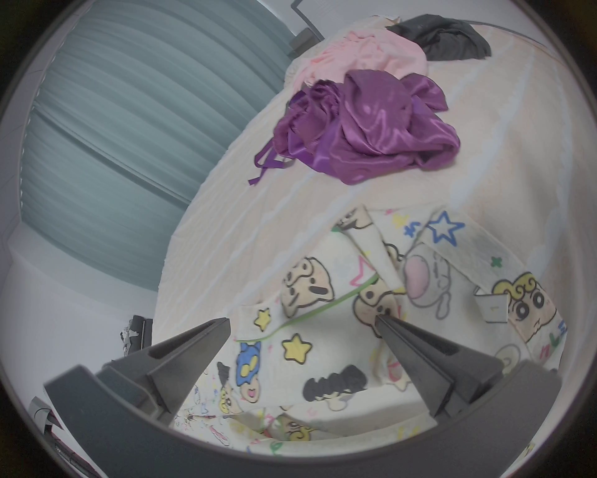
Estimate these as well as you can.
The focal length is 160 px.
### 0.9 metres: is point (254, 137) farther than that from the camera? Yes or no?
No

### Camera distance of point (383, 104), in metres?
Maybe 0.106 metres.

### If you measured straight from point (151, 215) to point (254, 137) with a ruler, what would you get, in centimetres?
That's roughly 145.9 centimetres.

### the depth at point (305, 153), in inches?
8.8 inches, roughly.

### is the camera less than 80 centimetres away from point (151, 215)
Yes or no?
No

